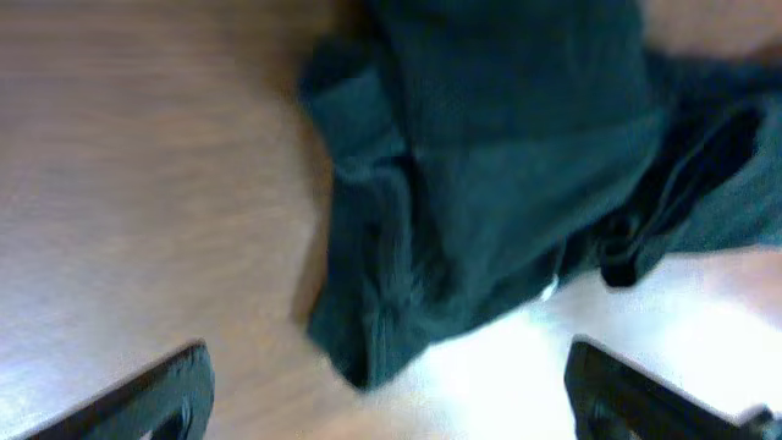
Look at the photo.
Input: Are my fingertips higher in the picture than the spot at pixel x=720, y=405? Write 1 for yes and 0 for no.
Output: 1
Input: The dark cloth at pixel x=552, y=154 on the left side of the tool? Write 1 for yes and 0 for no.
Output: 0
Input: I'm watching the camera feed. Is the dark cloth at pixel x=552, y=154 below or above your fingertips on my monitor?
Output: above
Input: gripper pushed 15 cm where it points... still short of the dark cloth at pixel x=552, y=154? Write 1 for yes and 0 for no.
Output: 0
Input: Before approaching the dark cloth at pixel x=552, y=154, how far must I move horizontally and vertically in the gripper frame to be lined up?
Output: right by 5.7 cm, then up by 3.2 cm
